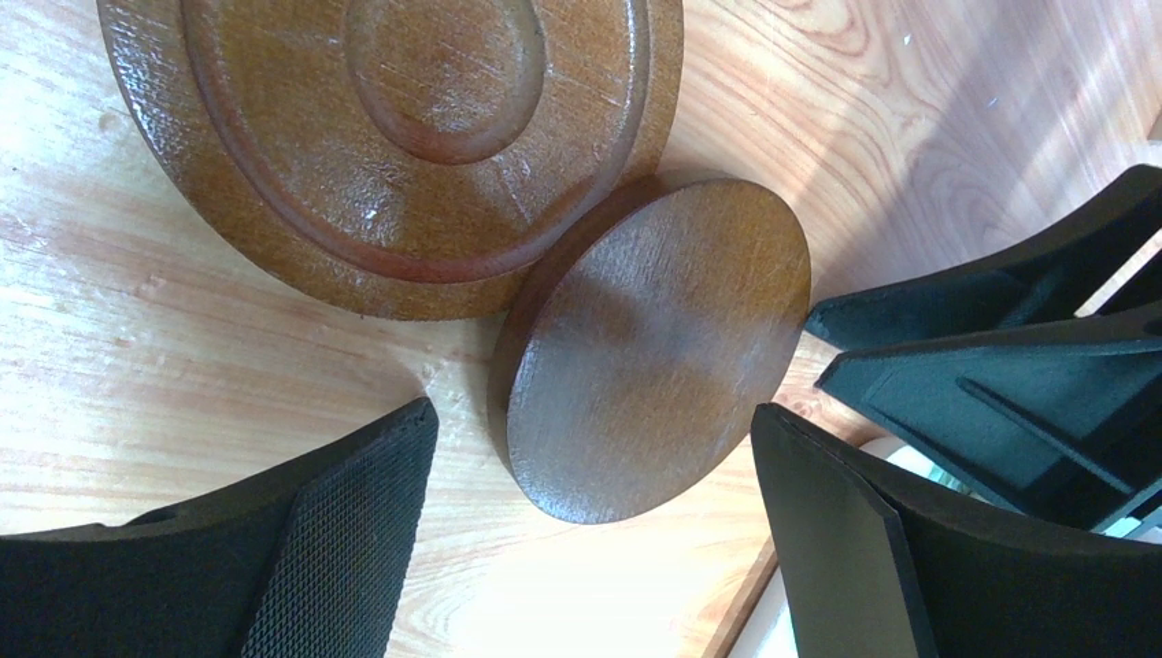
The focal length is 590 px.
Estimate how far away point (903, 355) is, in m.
0.17
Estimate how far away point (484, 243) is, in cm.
13.4
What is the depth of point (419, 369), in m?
0.15
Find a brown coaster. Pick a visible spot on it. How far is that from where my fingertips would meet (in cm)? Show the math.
Where the fingertips would meet: pixel (588, 409), depth ≈ 14.9 cm
Brown coaster: pixel (655, 321), depth ≈ 16.1 cm
Ahead = object depth - fingertip depth = 16.1 - 14.9 = 1.2 cm
Right of the fingertips ≈ 1.8 cm
Down from the fingertips ≈ -2.2 cm
Distance = sqrt(ahead^2 + right^2 + down^2) = sqrt(1.2^2 + 1.8^2 + (-2.2)^2) = 3.1 cm
